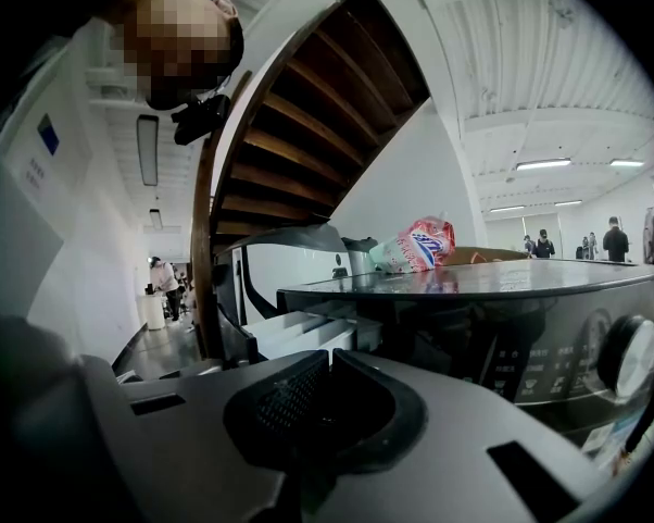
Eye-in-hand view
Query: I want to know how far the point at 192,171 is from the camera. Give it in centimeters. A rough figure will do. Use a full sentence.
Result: The depth of the point at 192,171 is 200cm.
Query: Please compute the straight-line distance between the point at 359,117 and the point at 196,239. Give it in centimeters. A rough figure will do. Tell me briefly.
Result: Straight-line distance, the point at 359,117 to the point at 196,239: 186cm.
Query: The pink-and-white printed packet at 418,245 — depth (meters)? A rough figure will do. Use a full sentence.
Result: The range from the camera to the pink-and-white printed packet at 418,245 is 0.42m.
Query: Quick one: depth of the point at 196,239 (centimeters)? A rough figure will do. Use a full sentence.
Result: Looking through the camera, the point at 196,239 is about 129cm away.
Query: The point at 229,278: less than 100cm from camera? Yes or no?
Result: Yes
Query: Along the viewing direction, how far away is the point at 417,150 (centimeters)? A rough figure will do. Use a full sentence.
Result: In camera coordinates, the point at 417,150 has a depth of 134cm.
